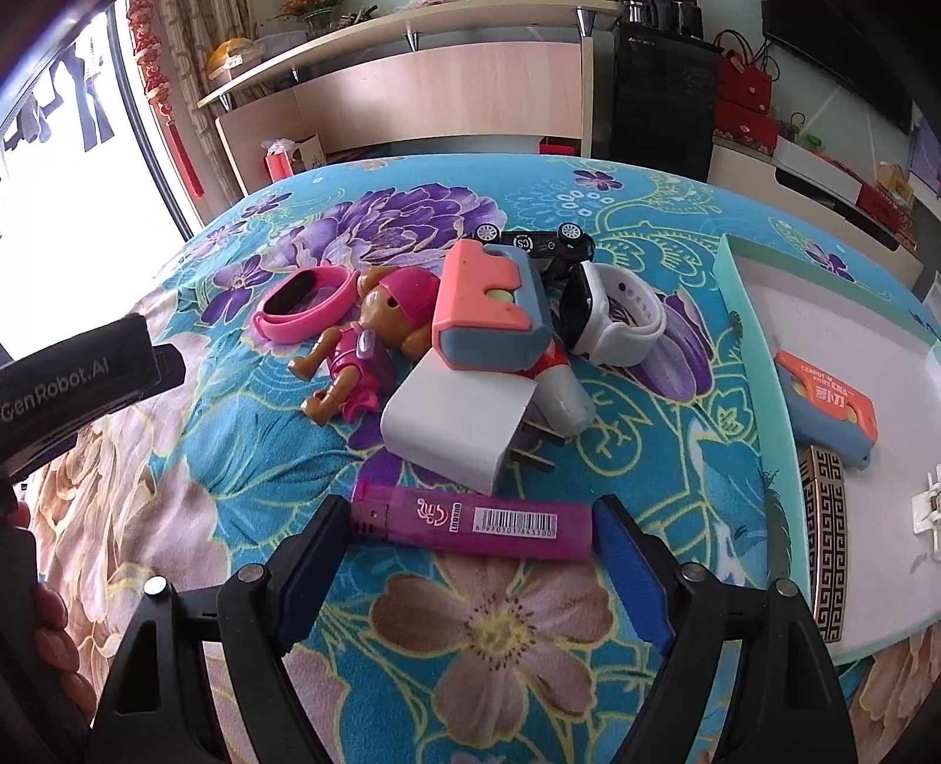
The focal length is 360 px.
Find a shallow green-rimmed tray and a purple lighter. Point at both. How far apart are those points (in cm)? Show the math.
Shallow green-rimmed tray: at (749, 332), depth ≈ 13.0 cm
Purple lighter: at (471, 523), depth ≈ 10.7 cm
Gap in the image plane ≈ 15.0 cm
Depth gap = 13.0 - 10.7 = 2.3 cm
Total distance = √(gap in the image plane² + depth gap²) = √(15.0² + 2.3²) = 15.2 cm
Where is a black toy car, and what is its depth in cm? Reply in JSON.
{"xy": [539, 238], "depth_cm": 16.7}
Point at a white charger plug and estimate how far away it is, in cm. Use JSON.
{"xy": [456, 424], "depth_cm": 11.2}
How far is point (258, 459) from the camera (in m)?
0.14
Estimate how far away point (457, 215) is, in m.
0.24
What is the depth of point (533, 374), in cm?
13.4
